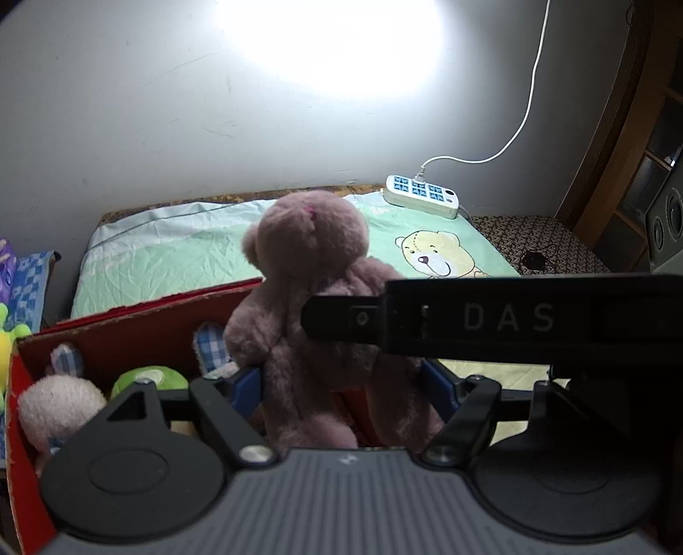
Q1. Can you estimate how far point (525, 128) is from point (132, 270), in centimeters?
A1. ~111.4 centimeters

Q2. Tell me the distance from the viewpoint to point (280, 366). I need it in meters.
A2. ~0.128 meters

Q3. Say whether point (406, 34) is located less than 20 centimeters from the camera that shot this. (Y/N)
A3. N

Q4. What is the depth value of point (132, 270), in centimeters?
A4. ~40.0 centimeters

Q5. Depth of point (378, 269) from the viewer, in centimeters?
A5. ~15.2 centimeters

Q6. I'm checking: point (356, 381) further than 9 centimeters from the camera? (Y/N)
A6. Y

